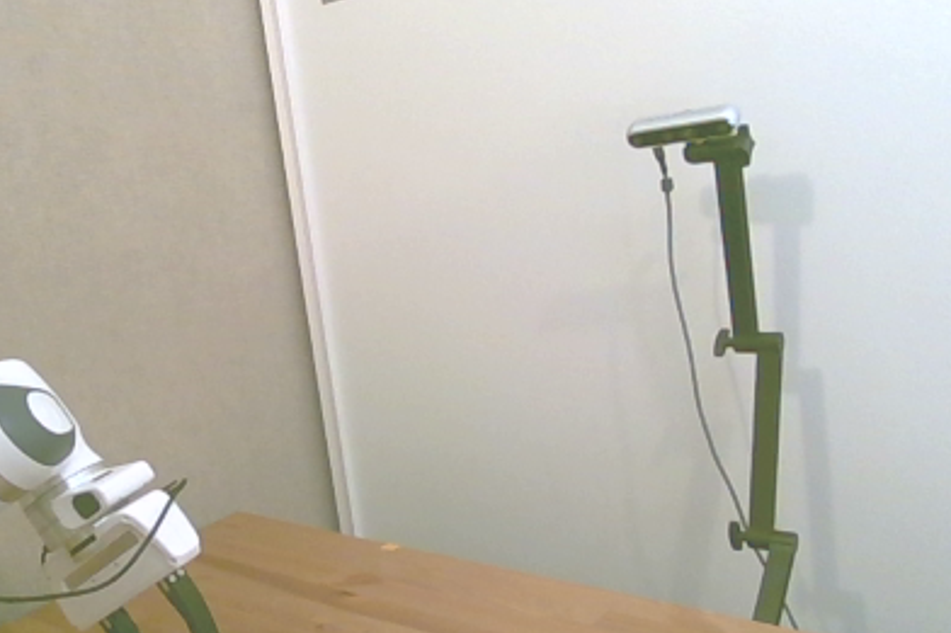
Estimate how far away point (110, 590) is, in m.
0.91
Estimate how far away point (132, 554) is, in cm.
87.3
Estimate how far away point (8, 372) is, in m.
0.88
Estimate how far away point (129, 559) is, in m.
0.88
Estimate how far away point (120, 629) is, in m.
0.93
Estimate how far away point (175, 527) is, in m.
0.86
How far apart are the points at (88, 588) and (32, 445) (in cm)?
19.3
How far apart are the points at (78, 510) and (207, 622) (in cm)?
15.5
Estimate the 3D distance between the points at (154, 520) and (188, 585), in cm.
7.8
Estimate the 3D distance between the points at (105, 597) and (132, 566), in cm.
6.2
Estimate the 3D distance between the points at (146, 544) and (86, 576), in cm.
10.7
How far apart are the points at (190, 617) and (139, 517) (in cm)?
10.7
